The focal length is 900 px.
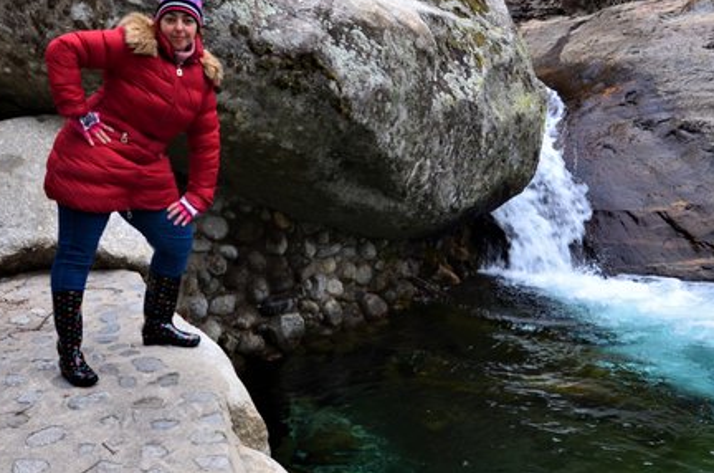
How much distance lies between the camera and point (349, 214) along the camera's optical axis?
714 cm

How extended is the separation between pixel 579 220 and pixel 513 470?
15.1 feet

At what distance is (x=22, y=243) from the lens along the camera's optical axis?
212 inches

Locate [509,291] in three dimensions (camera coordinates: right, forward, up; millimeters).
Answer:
(1442, 8542, -517)

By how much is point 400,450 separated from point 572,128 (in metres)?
5.81

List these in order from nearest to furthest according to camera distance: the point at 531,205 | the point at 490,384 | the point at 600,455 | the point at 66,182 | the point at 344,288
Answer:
the point at 66,182 → the point at 600,455 → the point at 490,384 → the point at 344,288 → the point at 531,205

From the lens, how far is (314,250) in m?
7.43

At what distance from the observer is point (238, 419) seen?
414 cm

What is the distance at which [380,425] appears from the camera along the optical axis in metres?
5.90

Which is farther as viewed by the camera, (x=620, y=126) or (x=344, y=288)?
(x=620, y=126)

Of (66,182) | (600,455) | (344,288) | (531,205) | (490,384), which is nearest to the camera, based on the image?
(66,182)

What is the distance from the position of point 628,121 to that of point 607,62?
4.03ft

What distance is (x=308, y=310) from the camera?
7.37 m

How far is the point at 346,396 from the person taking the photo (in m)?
6.37

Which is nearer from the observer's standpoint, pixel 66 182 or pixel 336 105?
pixel 66 182

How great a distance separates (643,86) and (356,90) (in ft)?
17.8

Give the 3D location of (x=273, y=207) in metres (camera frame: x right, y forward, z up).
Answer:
(-0.65, 7.06, 0.23)

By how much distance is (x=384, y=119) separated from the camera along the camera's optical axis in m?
6.36

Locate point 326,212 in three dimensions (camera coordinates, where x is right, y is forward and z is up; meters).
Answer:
(-0.24, 7.08, 0.19)

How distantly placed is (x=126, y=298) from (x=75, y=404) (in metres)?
1.33

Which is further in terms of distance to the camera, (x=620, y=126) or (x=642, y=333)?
(x=620, y=126)

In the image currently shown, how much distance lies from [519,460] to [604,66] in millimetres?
6779

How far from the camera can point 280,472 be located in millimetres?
3825
